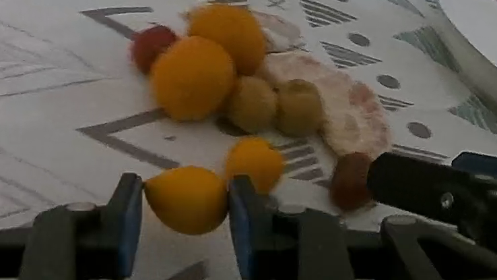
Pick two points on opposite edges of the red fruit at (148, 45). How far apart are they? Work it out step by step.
Actual span ≈ 2.4 cm
Endpoints: (135, 62), (165, 27)
Span in the image = √((165 - 135)² + (62 - 27)²) = 46 px
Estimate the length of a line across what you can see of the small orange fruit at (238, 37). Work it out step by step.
Actual span ≈ 4.2 cm
Endpoints: (200, 7), (263, 57)
Span in the image = √((263 - 200)² + (57 - 7)²) = 80 px
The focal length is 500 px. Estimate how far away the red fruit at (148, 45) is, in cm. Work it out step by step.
Distance from the camera = focal length · actual span / span in the image = 500 · 2.4 / 46 = 26.1 cm
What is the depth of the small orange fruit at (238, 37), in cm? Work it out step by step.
Distance from the camera = focal length · actual span / span in the image = 500 · 4.2 / 80 = 26.2 cm
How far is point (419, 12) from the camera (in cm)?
43.7
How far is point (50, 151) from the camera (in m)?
0.195
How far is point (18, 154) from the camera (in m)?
0.189
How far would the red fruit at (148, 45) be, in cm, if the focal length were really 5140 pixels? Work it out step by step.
Distance from the camera = focal length · actual span / span in the image = 5140 · 2.4 / 46 = 268.2 cm
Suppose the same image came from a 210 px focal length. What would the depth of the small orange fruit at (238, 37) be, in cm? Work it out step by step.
Distance from the camera = focal length · actual span / span in the image = 210 · 4.2 / 80 = 11.0 cm
